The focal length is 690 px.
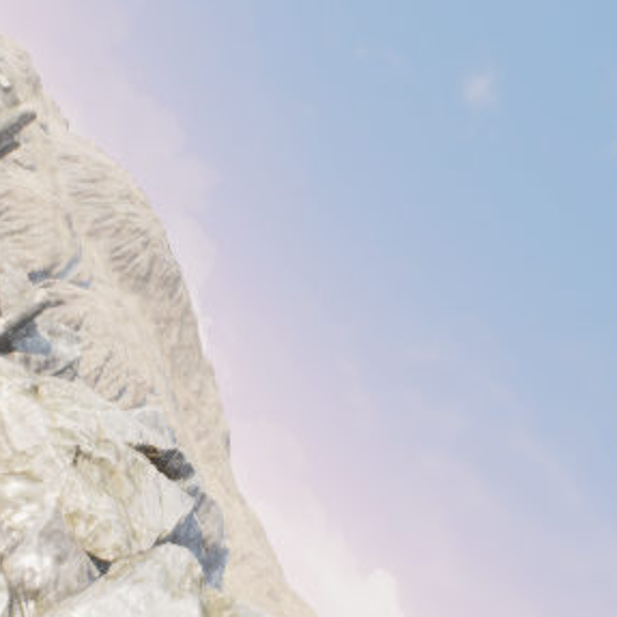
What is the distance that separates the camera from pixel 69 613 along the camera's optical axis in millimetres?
20450

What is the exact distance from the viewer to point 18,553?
22.1m

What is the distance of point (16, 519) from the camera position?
23542 mm

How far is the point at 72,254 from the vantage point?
7481cm

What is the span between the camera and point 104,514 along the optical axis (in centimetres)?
2681

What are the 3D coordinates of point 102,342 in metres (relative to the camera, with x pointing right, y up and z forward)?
(-21.10, -3.49, 66.44)

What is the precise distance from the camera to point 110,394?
63319 millimetres

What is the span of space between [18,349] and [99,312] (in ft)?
132

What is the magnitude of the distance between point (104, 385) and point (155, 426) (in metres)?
25.0

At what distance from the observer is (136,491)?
1188 inches

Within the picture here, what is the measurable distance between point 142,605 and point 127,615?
731 millimetres

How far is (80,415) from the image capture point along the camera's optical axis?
99.9 feet

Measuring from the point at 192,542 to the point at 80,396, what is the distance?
10273 mm

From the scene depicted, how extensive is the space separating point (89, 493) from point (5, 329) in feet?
30.7

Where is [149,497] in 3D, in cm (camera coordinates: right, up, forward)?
(-752, -882, 3059)

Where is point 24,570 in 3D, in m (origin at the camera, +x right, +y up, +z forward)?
(-9.79, -9.05, 21.61)

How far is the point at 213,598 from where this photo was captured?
25923 mm
